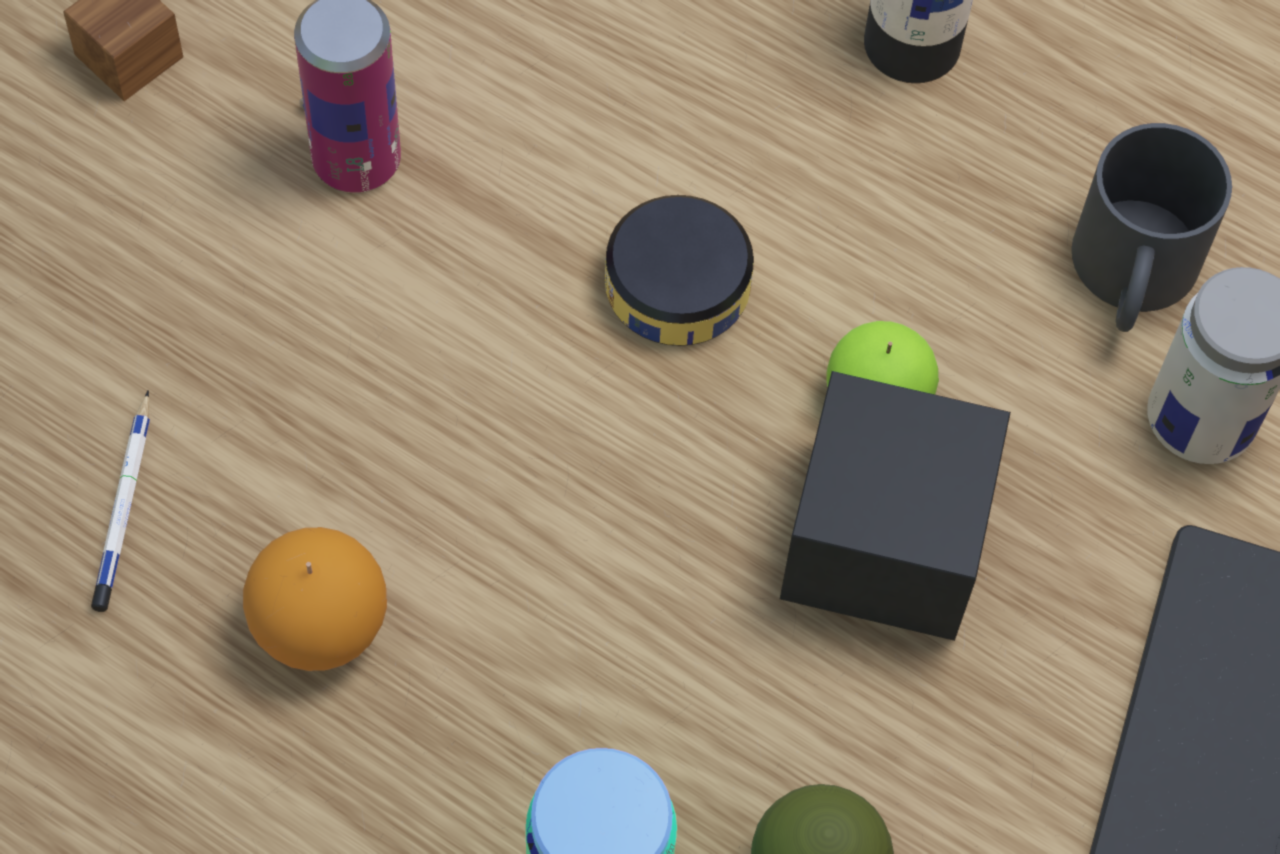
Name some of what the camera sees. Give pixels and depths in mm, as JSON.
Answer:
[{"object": "block", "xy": [124, 41], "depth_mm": 1614}, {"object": "pencil", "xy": [121, 508], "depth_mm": 1520}]

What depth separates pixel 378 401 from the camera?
156.4 centimetres

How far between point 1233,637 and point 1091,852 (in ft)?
0.491

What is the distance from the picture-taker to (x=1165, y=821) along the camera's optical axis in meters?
1.453

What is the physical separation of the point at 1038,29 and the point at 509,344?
0.392 meters

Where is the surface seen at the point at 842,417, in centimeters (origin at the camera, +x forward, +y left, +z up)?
(147.3, -10.8, 0.5)

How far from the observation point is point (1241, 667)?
1.494 metres

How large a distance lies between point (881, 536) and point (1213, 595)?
0.204 metres

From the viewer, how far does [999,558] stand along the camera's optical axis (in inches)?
60.31

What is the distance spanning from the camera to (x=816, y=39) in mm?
1686

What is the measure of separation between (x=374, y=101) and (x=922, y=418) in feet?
1.168

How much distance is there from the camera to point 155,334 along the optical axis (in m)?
1.579

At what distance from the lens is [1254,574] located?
4.984 ft

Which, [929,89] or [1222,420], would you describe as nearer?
[1222,420]

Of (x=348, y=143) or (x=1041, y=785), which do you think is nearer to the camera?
(x=1041, y=785)

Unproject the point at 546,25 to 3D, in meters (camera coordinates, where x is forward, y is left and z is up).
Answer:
(1.684, 0.057, 0.246)

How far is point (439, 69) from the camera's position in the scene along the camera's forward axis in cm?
166.7
